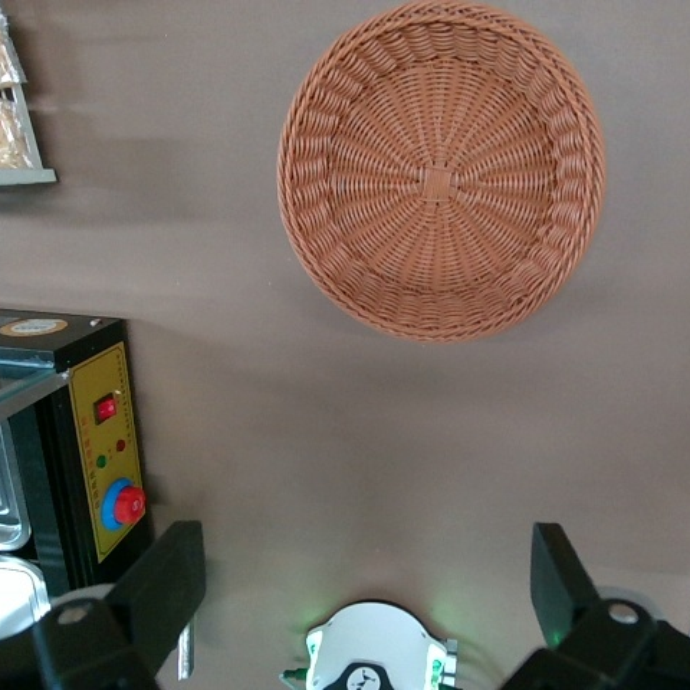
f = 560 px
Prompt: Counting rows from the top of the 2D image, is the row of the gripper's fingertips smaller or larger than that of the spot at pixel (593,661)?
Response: Smaller

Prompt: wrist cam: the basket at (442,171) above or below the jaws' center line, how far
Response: Up by 6.4in

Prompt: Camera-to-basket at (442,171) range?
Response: 21.3in

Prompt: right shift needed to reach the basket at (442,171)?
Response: Yes

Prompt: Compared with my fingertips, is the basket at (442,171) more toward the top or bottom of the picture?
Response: Top

